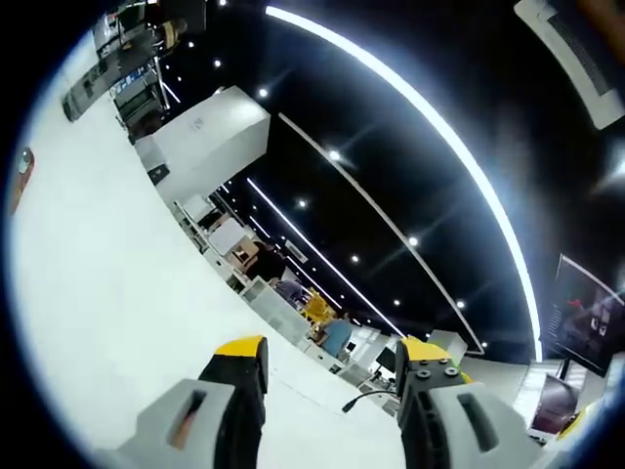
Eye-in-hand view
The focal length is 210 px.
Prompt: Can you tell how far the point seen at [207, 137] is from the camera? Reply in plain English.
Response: The point seen at [207, 137] appears at a camera distance of 2.10 m.

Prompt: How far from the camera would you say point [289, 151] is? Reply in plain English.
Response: Seen from the camera, point [289, 151] lies at a depth of 3.59 m.

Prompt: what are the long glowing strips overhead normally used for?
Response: they're used to light up the room.

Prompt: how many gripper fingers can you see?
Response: there are two gripper fingers.

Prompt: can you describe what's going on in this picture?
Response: it's a tilted fisheye view across a white surface in a big indoor room, which looks like an office or lab. the ceiling is dark with bright strip lights and small spotlights, and some people and desks can be seen in the background. two gripper fingers reach in from the bottom.

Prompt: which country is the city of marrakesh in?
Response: morocco

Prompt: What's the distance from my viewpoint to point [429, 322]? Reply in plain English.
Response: The depth at point [429, 322] is 4.34 m.

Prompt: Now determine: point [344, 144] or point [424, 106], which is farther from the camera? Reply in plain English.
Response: In terms of distance to the camera, between point [344, 144] and point [424, 106] the larger belongs to point [344, 144].

